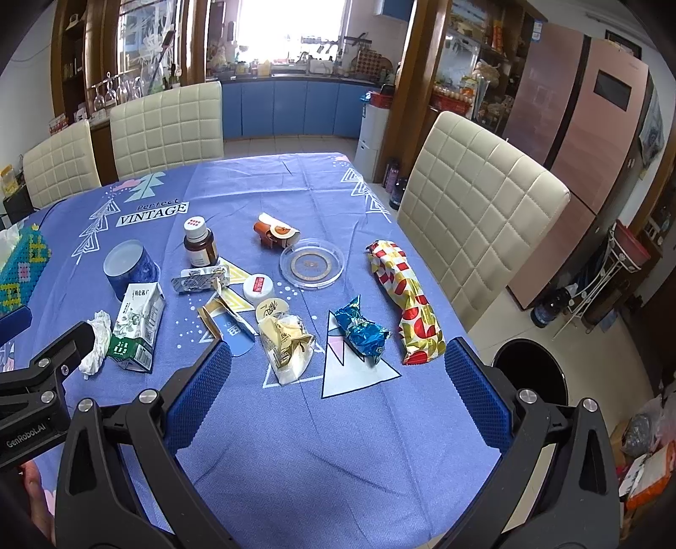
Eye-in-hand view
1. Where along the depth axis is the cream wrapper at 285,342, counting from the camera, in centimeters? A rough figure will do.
The depth is 25 centimeters.
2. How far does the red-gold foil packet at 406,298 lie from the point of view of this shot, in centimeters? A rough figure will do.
Around 30 centimeters.
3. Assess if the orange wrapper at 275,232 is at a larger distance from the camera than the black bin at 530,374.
Nope.
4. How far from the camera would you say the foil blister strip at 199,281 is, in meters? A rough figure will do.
It's roughly 0.30 meters from the lens.
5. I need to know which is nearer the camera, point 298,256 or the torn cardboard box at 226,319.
The torn cardboard box at 226,319 is the nearer one.
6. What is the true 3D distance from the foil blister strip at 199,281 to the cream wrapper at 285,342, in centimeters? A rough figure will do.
Looks like 14 centimeters.
